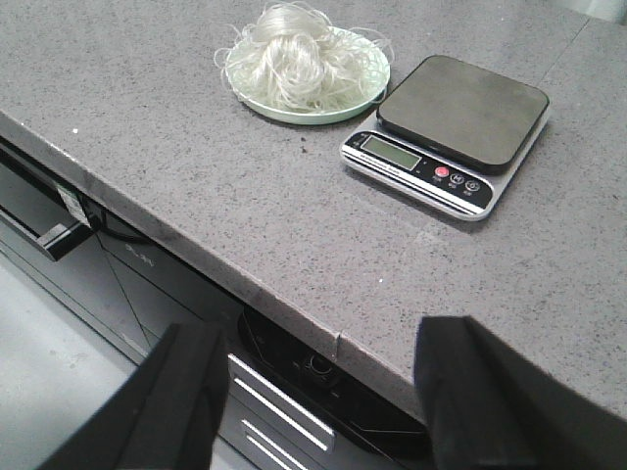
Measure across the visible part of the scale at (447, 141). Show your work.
Actual size: about 14.1 cm
Edge pixels: (385, 99), (519, 165)
Size in pixels = sqrt((519 - 385)^2 + (165 - 99)^2) = 149 px
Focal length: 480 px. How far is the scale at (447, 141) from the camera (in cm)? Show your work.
Depth = focal length * actual size / size in pixels = 480 * 14.1 / 149 = 45.4 cm
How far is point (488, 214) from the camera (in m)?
0.434
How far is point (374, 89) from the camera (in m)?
0.516
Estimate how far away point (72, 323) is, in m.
1.310
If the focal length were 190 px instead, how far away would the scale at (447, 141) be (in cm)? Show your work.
Depth = focal length * actual size / size in pixels = 190 * 14.1 / 149 = 18.0 cm
